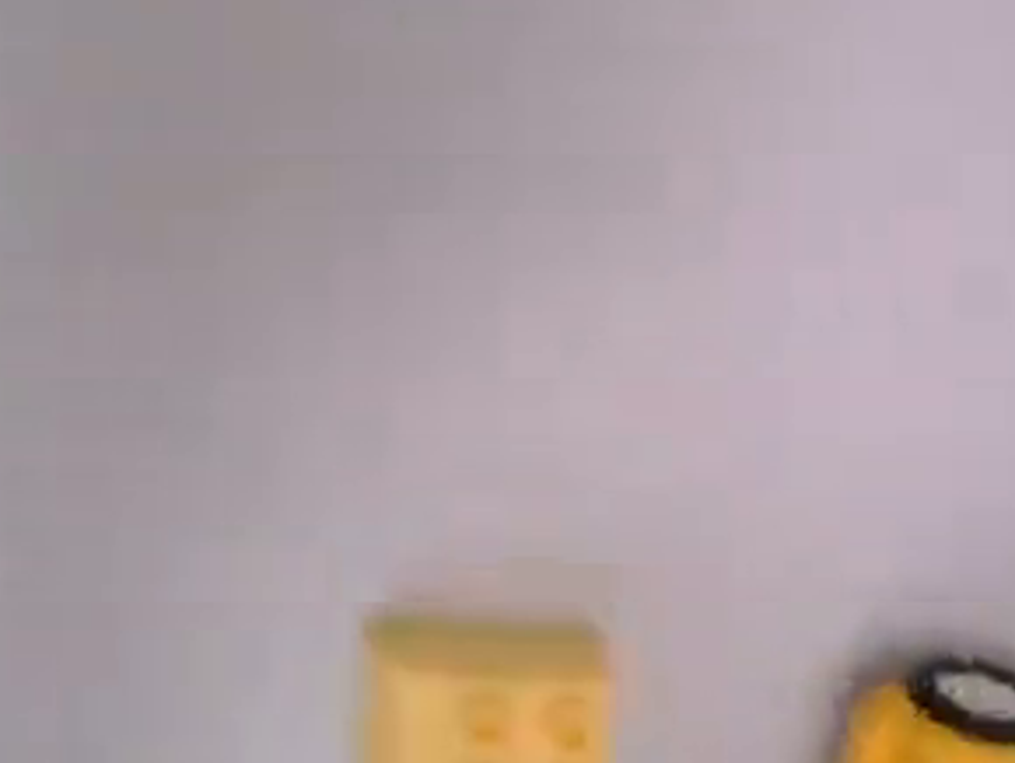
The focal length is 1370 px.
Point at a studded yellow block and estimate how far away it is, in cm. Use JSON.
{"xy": [484, 726], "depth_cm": 25.4}
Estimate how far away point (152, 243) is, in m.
0.251
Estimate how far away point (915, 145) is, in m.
0.252
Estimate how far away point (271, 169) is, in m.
0.249
